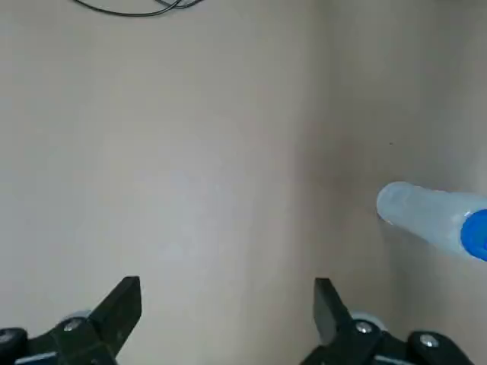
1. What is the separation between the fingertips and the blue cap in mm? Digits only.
343
